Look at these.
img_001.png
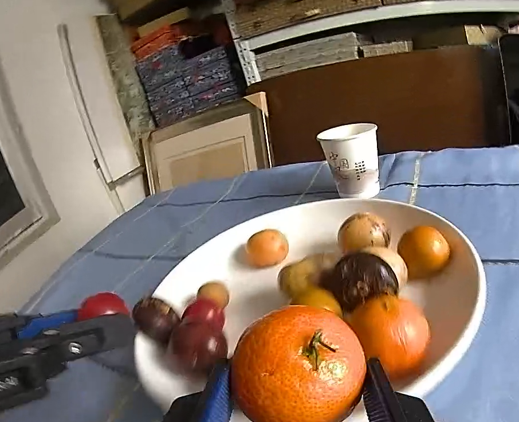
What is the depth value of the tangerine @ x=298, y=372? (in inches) approx. 3.7 in
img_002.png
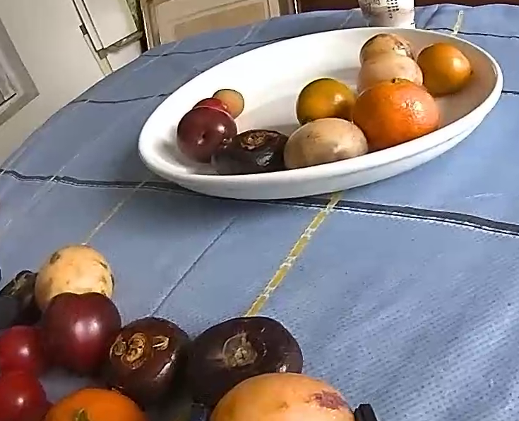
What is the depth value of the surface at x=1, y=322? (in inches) approx. 8.3 in
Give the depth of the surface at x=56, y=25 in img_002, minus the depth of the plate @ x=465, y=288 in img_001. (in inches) 45.9 in
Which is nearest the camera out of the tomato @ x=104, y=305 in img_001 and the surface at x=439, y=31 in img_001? the tomato @ x=104, y=305 in img_001
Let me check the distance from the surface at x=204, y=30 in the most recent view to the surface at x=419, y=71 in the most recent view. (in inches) approx. 53.0 in
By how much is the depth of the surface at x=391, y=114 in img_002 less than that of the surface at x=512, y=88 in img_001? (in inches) 23.9 in
